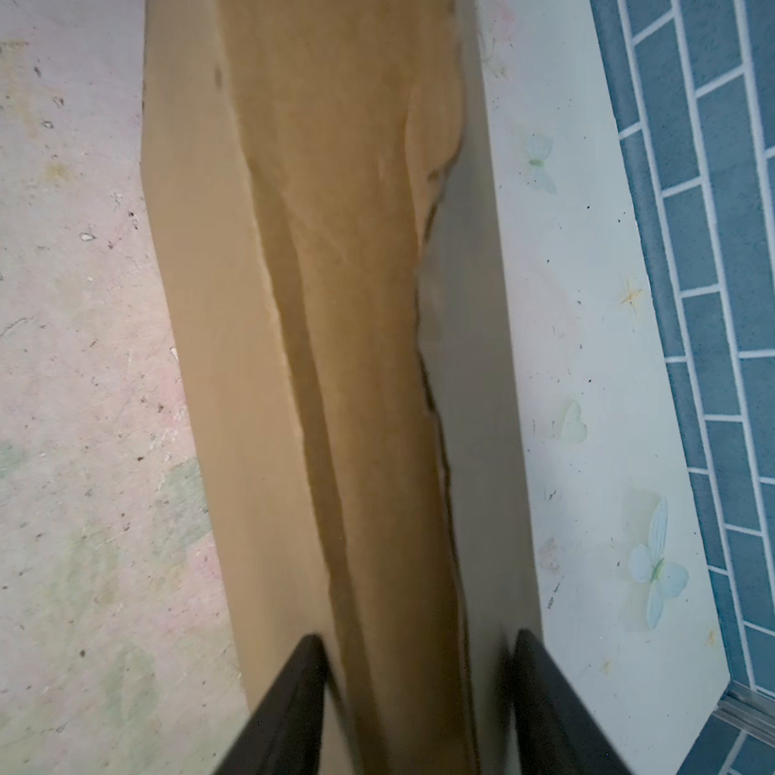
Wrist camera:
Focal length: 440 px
Is the brown cardboard box seen at <303, 103> sitting left or right of the fingertips?

Pretty sure it's left.

What is the depth gap between the gripper fingertips and the brown cardboard box seen at <303, 103>, along the approach direction only? Report lengths in cm.

Looks like 1.5 cm.

Point the gripper at the brown cardboard box seen at <303, 103>: going by the camera picture, up or down?

Up.

